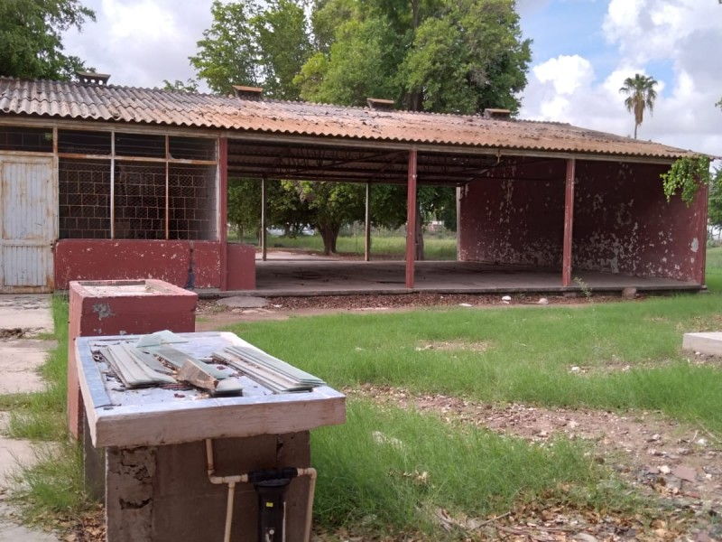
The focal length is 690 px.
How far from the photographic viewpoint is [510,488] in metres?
3.83

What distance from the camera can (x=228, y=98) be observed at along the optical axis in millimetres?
17281

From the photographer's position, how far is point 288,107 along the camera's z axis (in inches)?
666

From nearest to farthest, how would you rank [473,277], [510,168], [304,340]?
[304,340], [473,277], [510,168]

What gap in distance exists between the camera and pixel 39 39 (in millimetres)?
21219

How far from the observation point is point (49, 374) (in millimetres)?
6426

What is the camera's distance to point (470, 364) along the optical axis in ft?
22.5

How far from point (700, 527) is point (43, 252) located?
1177cm

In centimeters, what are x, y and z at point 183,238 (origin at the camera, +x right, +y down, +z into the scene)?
(-367, -68, 1424)

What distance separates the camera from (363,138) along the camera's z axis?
13703 millimetres

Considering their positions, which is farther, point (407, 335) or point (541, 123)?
point (541, 123)

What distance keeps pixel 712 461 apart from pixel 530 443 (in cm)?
115

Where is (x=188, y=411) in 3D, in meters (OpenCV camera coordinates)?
(-0.66, 0.53, 2.61)

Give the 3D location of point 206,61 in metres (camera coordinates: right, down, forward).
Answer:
(-7.81, -10.55, 34.78)

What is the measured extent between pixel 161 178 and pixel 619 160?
10.3 m

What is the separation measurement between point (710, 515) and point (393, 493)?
5.59ft

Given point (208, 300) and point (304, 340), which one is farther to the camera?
point (208, 300)

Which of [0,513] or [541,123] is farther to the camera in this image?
[541,123]

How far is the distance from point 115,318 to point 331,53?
81.4ft

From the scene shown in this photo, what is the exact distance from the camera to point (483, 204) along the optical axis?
24.6m

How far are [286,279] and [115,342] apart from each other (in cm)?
1296

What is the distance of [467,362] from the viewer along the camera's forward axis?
6965 mm

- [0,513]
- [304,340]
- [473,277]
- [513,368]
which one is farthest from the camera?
[473,277]
